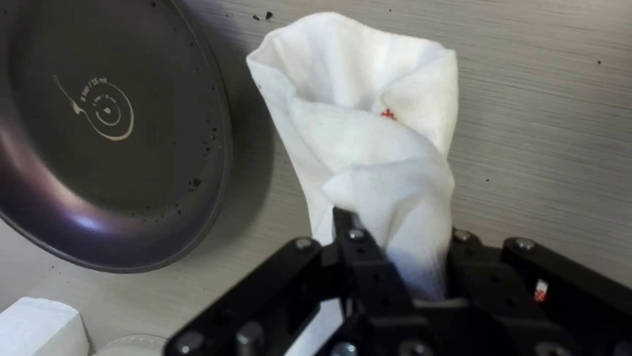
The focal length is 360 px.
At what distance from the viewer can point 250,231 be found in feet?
1.230

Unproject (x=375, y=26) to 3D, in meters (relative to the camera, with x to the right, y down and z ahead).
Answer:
(0.044, -0.115, 0.273)

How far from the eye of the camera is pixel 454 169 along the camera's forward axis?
0.983 feet

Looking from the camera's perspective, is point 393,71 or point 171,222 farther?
point 171,222

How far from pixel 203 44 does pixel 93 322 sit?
446mm

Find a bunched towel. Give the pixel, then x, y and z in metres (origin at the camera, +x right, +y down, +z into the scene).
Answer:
(365, 128), at (0.020, -0.020, 0.146)

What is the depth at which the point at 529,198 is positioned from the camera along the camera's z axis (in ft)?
0.966

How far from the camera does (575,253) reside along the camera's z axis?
30.4 cm

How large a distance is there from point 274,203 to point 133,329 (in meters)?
0.301

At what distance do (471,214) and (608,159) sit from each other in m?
0.104

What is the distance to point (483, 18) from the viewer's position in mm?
253

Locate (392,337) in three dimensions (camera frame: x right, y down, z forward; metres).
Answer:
(0.016, 0.034, 0.078)

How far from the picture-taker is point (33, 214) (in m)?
0.393

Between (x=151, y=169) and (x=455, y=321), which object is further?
(x=151, y=169)

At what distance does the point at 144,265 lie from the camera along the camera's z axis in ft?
1.141

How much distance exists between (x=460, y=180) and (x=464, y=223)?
0.134 feet

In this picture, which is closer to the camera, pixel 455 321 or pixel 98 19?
pixel 455 321

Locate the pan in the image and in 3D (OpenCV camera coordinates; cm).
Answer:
(113, 148), at (-20.9, -3.1, 37.3)

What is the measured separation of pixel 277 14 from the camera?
0.945 feet
